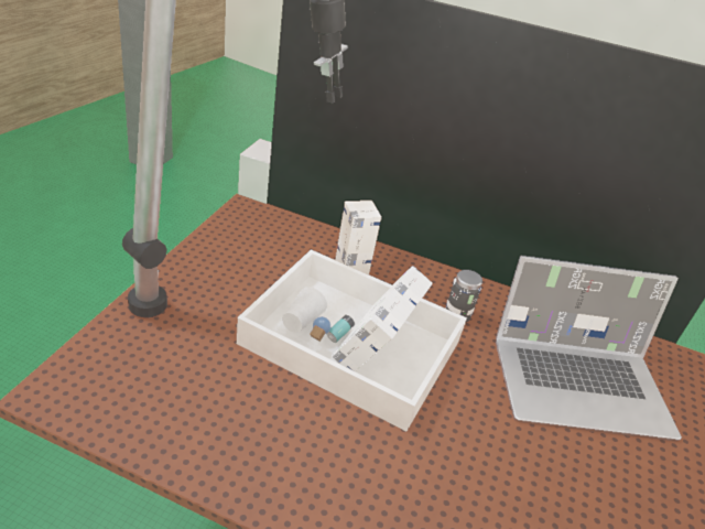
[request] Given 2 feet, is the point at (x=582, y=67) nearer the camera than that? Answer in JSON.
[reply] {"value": false}
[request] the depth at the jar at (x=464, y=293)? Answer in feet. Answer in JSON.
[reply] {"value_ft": 4.7}
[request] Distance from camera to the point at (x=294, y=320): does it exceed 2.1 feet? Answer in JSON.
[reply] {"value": true}
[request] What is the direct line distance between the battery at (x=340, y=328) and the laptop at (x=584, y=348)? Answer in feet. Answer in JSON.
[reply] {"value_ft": 1.9}
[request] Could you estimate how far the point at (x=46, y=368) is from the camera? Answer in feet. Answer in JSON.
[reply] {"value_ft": 3.9}
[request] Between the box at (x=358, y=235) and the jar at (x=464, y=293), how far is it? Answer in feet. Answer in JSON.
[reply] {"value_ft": 0.9}
